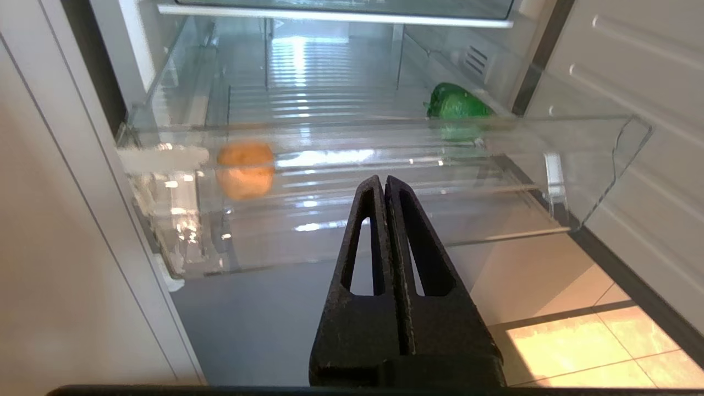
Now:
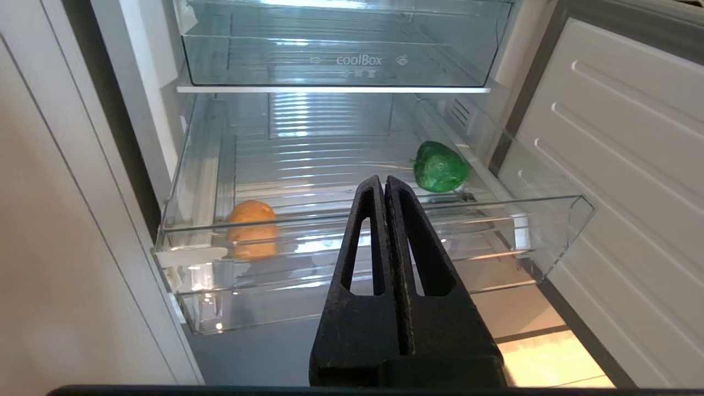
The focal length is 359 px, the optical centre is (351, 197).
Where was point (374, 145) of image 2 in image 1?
[381, 97]
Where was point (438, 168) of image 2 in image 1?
[456, 108]
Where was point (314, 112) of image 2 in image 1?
[314, 60]
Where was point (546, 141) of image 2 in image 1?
[585, 66]
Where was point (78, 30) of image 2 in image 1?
out of view
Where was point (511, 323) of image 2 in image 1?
[526, 306]
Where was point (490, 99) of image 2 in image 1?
[513, 35]
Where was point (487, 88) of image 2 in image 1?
[510, 21]
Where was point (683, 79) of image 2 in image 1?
out of view
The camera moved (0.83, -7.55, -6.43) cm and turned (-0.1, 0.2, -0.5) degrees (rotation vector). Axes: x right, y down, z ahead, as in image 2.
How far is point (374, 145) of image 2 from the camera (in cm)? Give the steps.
Match in image 1: (381, 97)
Lens distortion: small
Without the rotation = (381, 97) rotated by (0.1, -0.2, 0.5) degrees = (381, 97)
Disparity in y = 97 - 145 = -48 px
Pixels from centre = 97 - 197 = -100 px
Depth = (focal length * move down - pixels from centre * move ahead) / disparity = (359 * (-7.55) - (-100) * (-6.43)) / (-48) = (-2710.45 - 643) / (-48) = -3353.45 / (-48) = 69.9 cm
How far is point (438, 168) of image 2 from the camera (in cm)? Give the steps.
Match in image 1: (456, 108)
Lens distortion: small
Without the rotation = (456, 108) rotated by (0.1, -0.2, 0.5) degrees = (455, 108)
Disparity in y = 108 - 168 = -60 px
Pixels from centre = 108 - 197 = -89 px
Depth = (focal length * move down - pixels from centre * move ahead) / disparity = (359 * (-7.55) - (-89) * (-6.43)) / (-60) = (-2710.45 - 572.27) / (-60) = -3282.72 / (-60) = 54.7 cm
